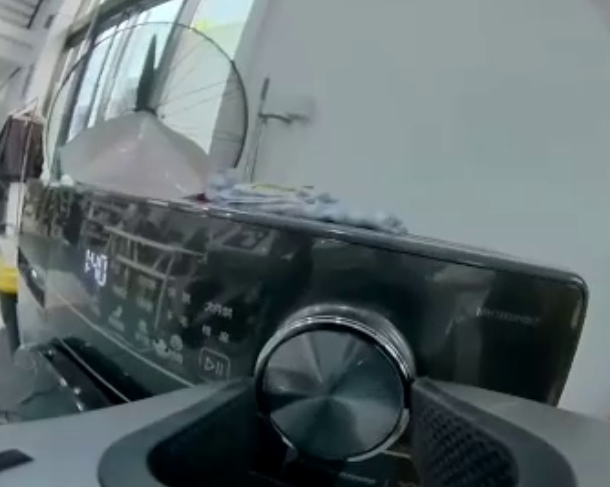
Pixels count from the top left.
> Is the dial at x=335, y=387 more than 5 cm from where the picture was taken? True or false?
true
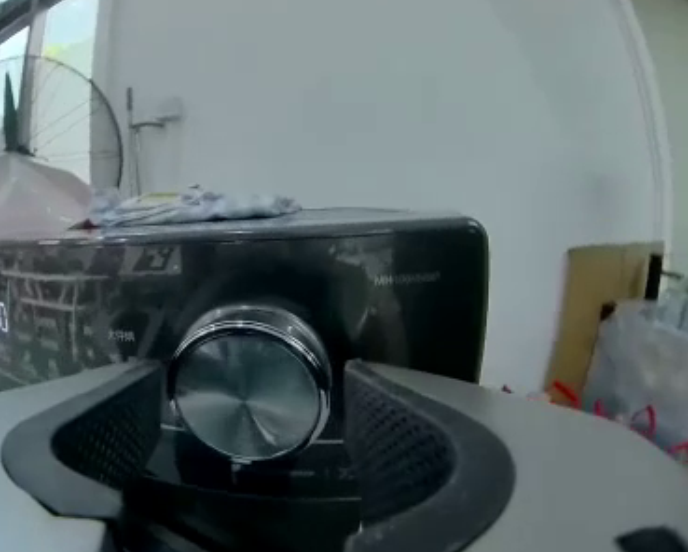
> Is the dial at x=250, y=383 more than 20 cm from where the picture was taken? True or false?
false
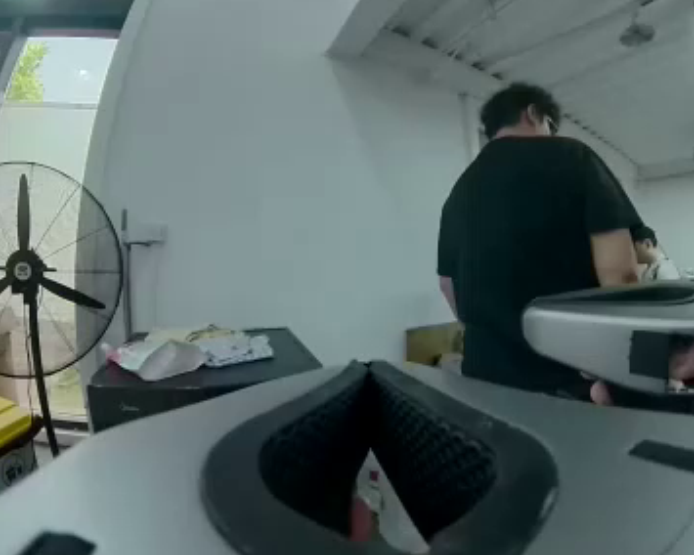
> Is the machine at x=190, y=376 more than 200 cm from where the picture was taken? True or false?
false
